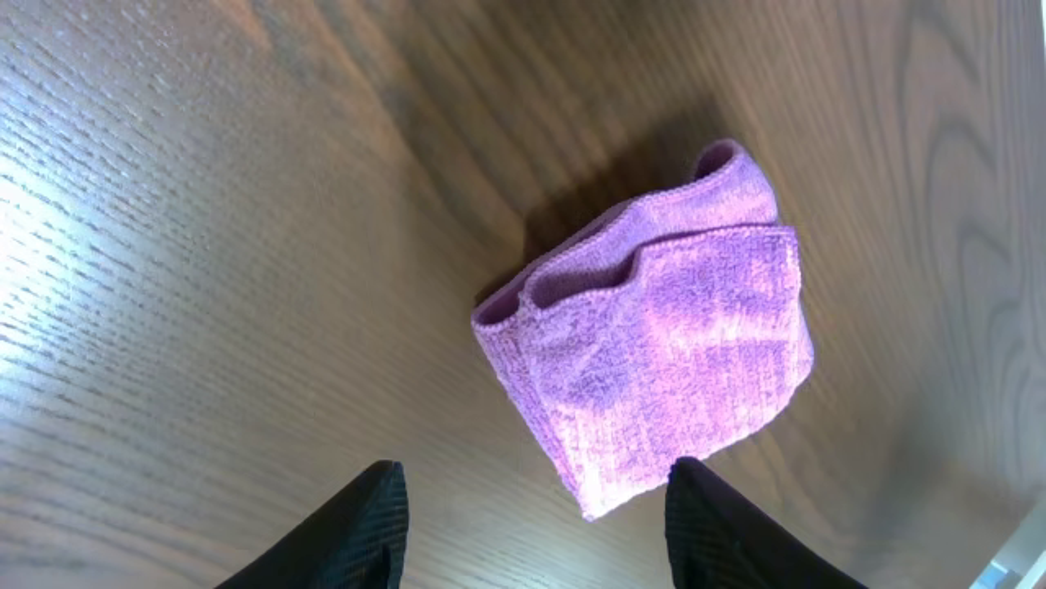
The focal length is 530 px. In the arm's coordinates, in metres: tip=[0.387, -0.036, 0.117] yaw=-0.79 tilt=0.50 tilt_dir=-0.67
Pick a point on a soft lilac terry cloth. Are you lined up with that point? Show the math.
Soft lilac terry cloth: at (644, 337)
Going straight down, the gripper lands at: (362, 269)
Offset right in the image ≈ 0.103 m
Offset up in the image ≈ -0.034 m
Image right, in the arm's axes = (cos(yaw), sin(yaw)) = (cos(-0.79), sin(-0.79)) = (0.704, -0.710)
Image up, in the arm's axes = (-sin(yaw), cos(yaw)) = (0.710, 0.704)
Move = offset right × image right + offset up × image up = 0.103 × (0.704, -0.710) + (-0.034) × (0.710, 0.704) = (0.048, -0.097) m
Target = tip + move = (0.387, -0.036) + (0.048, -0.097) = (0.435, -0.133) m
Length of the move = √(0.048² + (-0.097)²) = 0.108 m
Lined up (within 0.02 m)? 0.108 ≥ 0.02, so no
